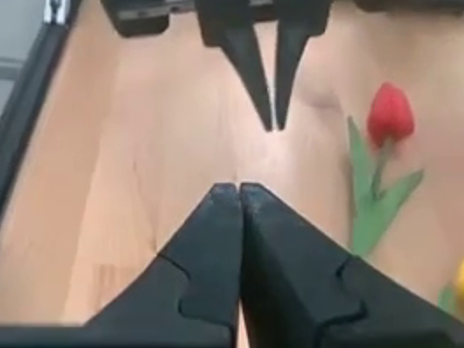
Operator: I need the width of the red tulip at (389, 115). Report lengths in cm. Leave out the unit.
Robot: 3.2
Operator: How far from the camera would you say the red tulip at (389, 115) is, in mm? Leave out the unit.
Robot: 411
